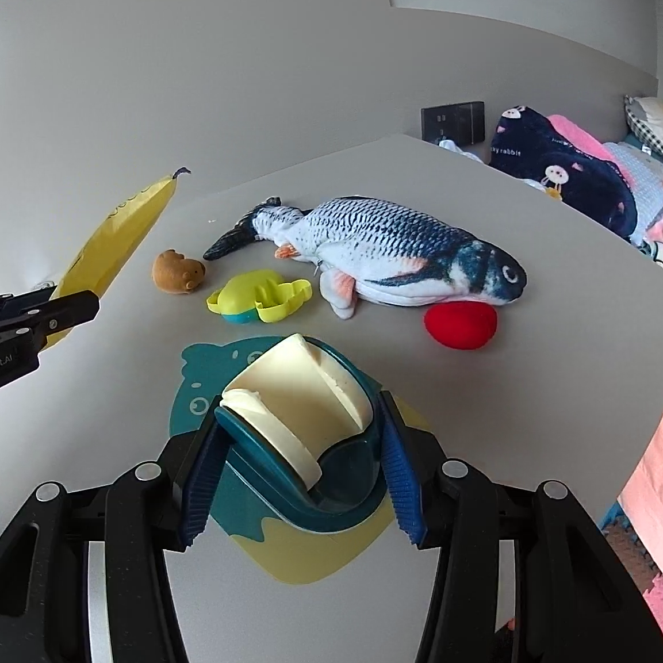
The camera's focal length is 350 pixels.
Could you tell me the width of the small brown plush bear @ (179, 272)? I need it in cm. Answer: 3.3 centimeters.
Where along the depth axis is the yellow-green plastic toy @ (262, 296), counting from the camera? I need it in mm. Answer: 233 millimeters.
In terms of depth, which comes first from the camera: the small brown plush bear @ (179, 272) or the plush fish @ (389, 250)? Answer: The plush fish.
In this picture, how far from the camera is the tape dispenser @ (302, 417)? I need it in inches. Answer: 3.5 inches.
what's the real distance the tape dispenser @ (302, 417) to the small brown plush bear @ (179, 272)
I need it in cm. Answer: 22.2 centimeters.
